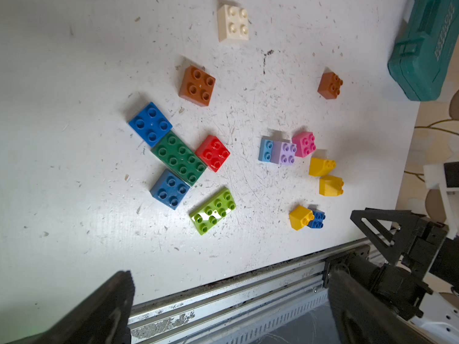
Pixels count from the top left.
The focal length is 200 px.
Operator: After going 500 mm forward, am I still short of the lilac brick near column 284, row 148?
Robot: No
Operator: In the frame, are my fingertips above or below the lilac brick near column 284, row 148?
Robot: In the frame, the fingertips are below the lilac brick near column 284, row 148.
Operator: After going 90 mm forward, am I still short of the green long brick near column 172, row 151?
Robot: Yes
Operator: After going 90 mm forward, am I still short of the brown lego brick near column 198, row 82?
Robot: Yes
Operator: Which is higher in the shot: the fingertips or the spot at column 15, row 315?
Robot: The fingertips are higher in the shot.
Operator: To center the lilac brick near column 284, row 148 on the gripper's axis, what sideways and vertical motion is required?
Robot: Aligning the claw with the lilac brick near column 284, row 148 in the gripper's frame takes 0.077 m right and 0.023 m down.
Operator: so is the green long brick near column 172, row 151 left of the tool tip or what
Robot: Yes
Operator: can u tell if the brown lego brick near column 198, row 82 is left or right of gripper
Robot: Easy: left.
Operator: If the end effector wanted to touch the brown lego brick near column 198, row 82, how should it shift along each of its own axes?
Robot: Using the gripper's own axes, the move from the fingertips to the brown lego brick near column 198, row 82 is 0.036 m left, 0.064 m up and 0.179 m forward.
